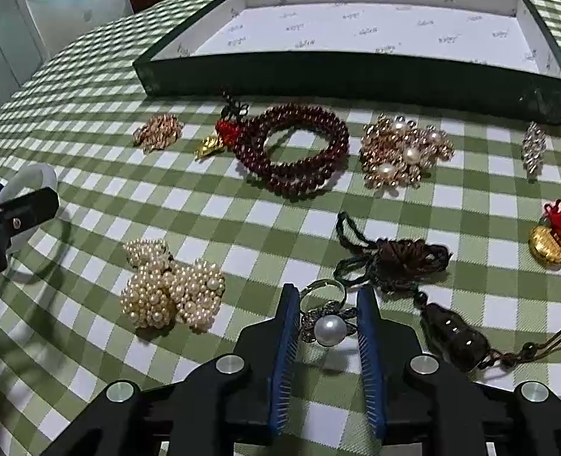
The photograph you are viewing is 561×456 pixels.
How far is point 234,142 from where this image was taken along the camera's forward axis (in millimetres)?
208

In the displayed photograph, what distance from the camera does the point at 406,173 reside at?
17.0cm

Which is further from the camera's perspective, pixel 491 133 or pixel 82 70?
pixel 82 70

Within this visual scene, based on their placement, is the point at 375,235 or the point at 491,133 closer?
the point at 375,235

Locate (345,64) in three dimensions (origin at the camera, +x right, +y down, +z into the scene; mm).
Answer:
(39, -101, 205)

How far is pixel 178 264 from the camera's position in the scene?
172 millimetres

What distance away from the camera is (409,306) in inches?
5.22

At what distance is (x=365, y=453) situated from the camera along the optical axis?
0.103m

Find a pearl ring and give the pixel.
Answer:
[328,327]

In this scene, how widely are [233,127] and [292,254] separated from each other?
9.6 centimetres

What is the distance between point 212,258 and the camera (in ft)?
0.557

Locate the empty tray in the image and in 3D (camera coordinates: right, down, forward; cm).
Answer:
(358,83), at (4.9, -9.2, 21.4)

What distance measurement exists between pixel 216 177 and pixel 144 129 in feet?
0.299

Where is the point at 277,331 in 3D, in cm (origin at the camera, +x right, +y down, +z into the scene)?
(-0.1, 2.7, 9.3)

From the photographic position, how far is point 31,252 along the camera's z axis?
0.204 meters

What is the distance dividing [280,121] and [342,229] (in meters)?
0.088

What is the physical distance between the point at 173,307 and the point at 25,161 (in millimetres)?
267

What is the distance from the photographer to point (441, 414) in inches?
2.29

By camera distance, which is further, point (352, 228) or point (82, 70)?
point (82, 70)
